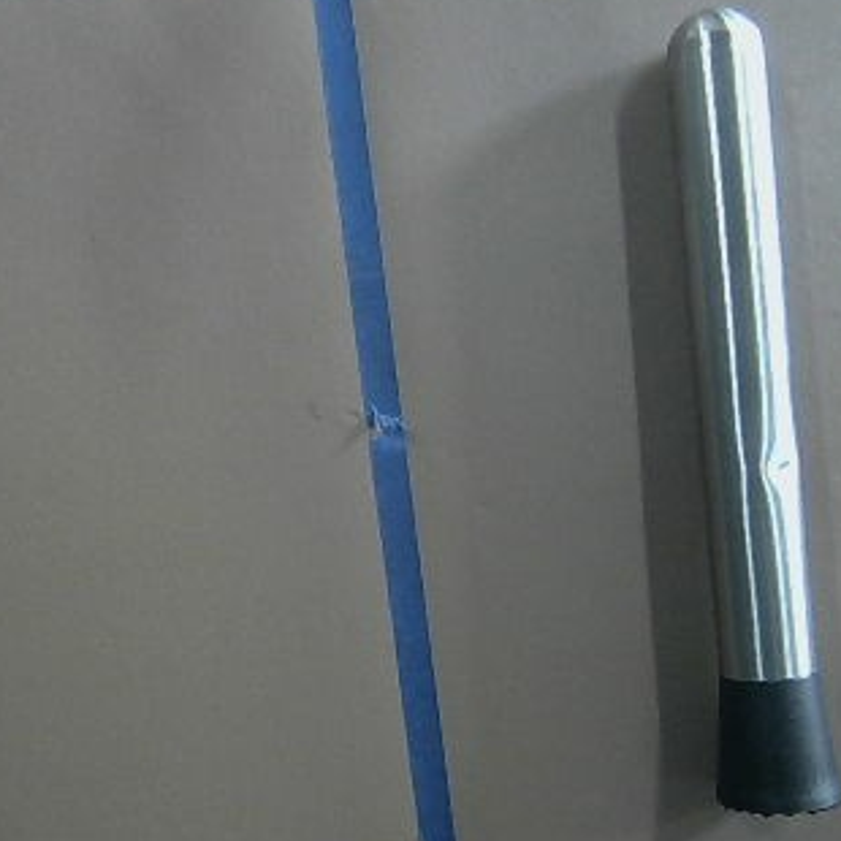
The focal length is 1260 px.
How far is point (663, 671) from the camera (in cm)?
35.0
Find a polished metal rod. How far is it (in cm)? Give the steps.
Position in the image: (779, 769)
Edges: (700, 14), (782, 812)
Size in pixels = sqrt((782 - 700)^2 + (812 - 14)^2) = 802 px
Actual size: about 20.7 cm
Depth = focal length * actual size / size in pixels = 1260 * 20.7 / 802 = 32.5 cm
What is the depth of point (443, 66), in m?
0.337
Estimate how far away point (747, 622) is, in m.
0.331
